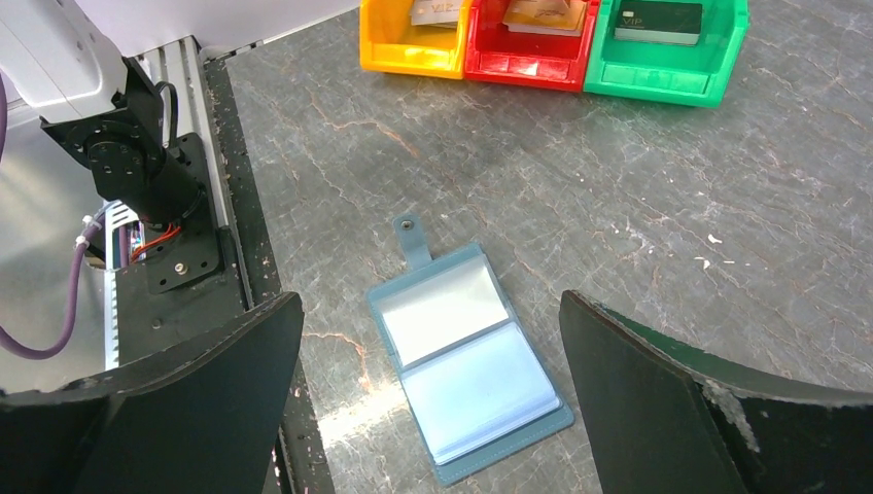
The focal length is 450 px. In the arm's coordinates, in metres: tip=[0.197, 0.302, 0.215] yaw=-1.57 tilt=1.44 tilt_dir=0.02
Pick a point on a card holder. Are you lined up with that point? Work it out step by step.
Card holder: pixel (486, 401)
Spot straight below the gripper: (467, 415)
Error right in the image: about 0.014 m
Error up in the image: about 0.009 m
Image right, in the arm's axes = (cos(yaw), sin(yaw)) = (cos(-1.57), sin(-1.57)) = (0.001, -1.000)
Image up, in the arm's axes = (-sin(yaw), cos(yaw)) = (1.000, 0.001)
Move = error right * image right + error up * image up = 0.014 * (0.001, -1.000) + 0.009 * (1.000, 0.001) = (0.009, -0.014) m
Goal = tip + move = (0.197, 0.302) + (0.009, -0.014) = (0.206, 0.288) m
Length of the move = sqrt(0.009^2 + (-0.014)^2) = 0.017 m
Lined up (within 0.02 m)? 0.017 < 0.02, so yes
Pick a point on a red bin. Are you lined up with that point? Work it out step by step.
Red bin: pixel (534, 61)
Spot straight below the gripper: (467, 415)
Error right in the image: about 0.080 m
Error up in the image: about 0.322 m
Image right, in the arm's axes = (cos(yaw), sin(yaw)) = (cos(-1.57), sin(-1.57)) = (0.001, -1.000)
Image up, in the arm's axes = (-sin(yaw), cos(yaw)) = (1.000, 0.001)
Move = error right * image right + error up * image up = 0.080 * (0.001, -1.000) + 0.322 * (1.000, 0.001) = (0.322, -0.080) m
Goal = tip + move = (0.197, 0.302) + (0.322, -0.080) = (0.519, 0.222) m
Length of the move = sqrt(0.322^2 + (-0.080)^2) = 0.332 m
Lined up (within 0.02 m)? 0.332 >= 0.02, so no
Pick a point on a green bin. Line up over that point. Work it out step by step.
Green bin: pixel (643, 71)
Spot straight below the gripper: (467, 415)
Error right in the image: about 0.175 m
Error up in the image: about 0.289 m
Image right, in the arm's axes = (cos(yaw), sin(yaw)) = (cos(-1.57), sin(-1.57)) = (0.001, -1.000)
Image up, in the arm's axes = (-sin(yaw), cos(yaw)) = (1.000, 0.001)
Move = error right * image right + error up * image up = 0.175 * (0.001, -1.000) + 0.289 * (1.000, 0.001) = (0.289, -0.175) m
Goal = tip + move = (0.197, 0.302) + (0.289, -0.175) = (0.486, 0.127) m
Length of the move = sqrt(0.289^2 + (-0.175)^2) = 0.338 m
Lined up to begin with (within 0.02 m)? 0.338 >= 0.02, so no
